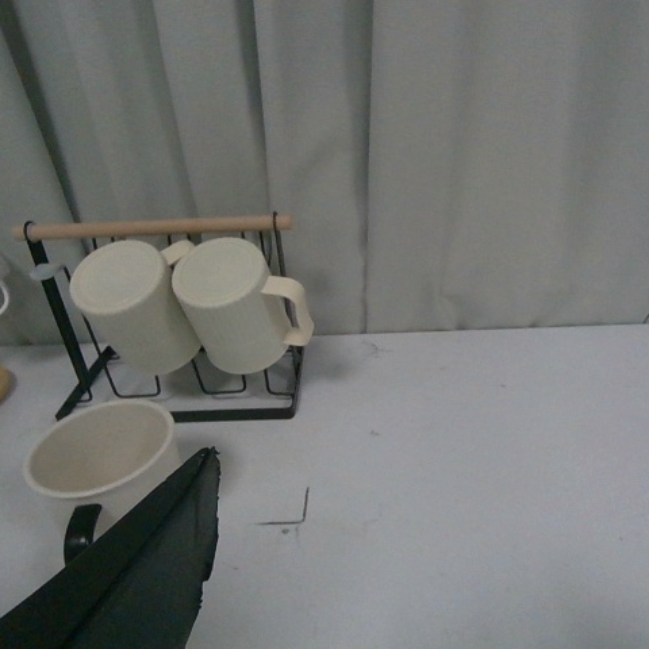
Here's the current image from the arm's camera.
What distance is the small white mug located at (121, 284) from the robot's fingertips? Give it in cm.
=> Distance from the claw tips to the small white mug located at (121, 284) is estimated at 37.8 cm.
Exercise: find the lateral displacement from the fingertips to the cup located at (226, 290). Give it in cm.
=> Lining my fingers up with the cup located at (226, 290) takes a sideways move of 12.0 cm left.
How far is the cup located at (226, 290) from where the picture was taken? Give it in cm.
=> From where the picture was taken, the cup located at (226, 290) is about 41.1 cm away.
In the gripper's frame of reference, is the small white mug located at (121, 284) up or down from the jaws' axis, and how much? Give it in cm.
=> The up/down move of the end effector in its own frame that lines it up with the small white mug located at (121, 284) is 10.7 cm down.
